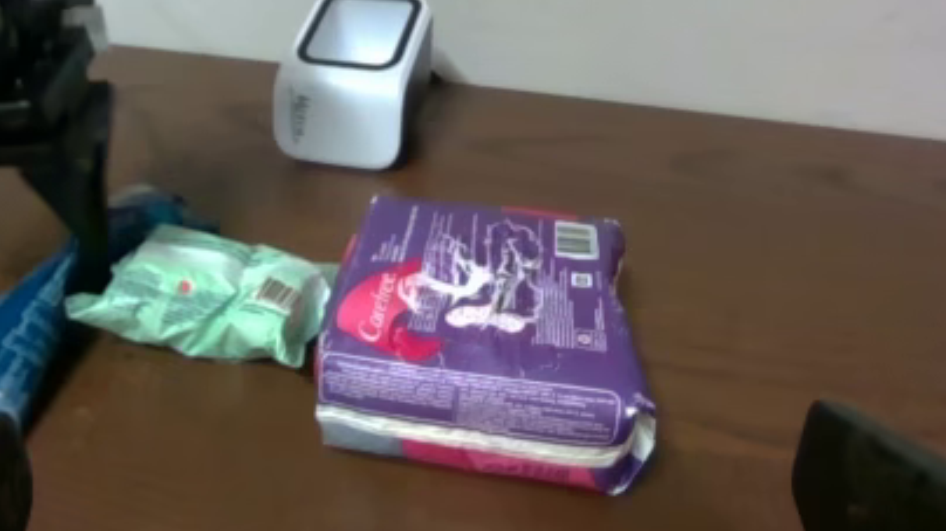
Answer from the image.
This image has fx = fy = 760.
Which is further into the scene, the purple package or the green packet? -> The green packet.
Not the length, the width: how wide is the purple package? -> About 0.114 metres.
